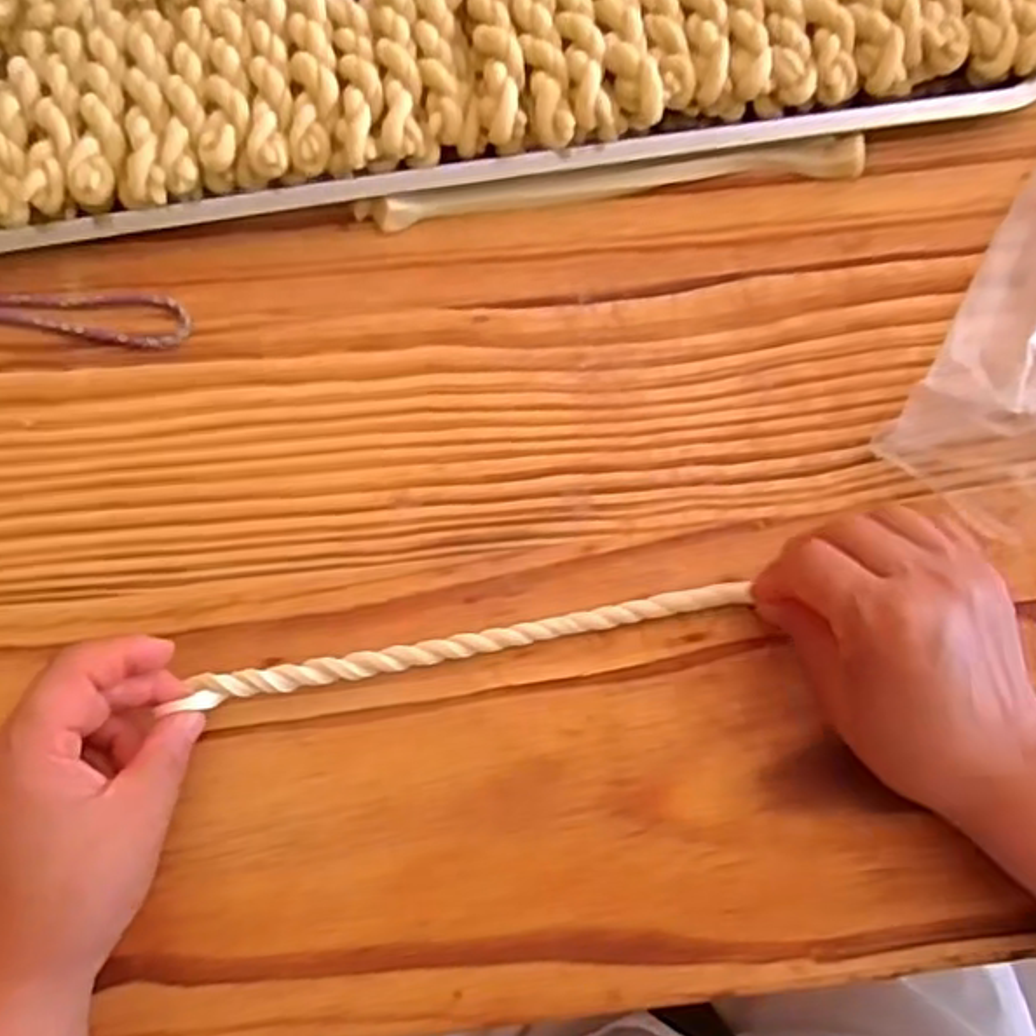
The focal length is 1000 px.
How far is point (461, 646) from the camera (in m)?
0.390
